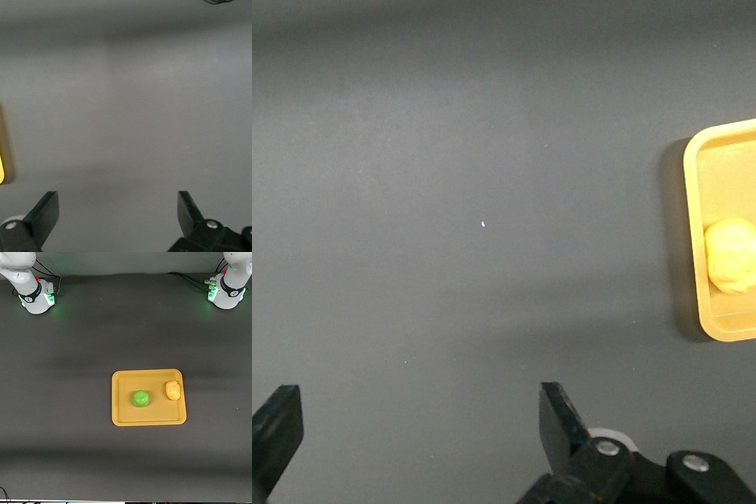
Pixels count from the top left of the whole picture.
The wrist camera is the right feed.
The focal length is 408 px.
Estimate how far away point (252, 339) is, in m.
0.561
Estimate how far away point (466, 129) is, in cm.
50.8
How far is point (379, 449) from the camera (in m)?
0.573
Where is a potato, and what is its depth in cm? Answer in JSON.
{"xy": [737, 254], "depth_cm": 46.0}
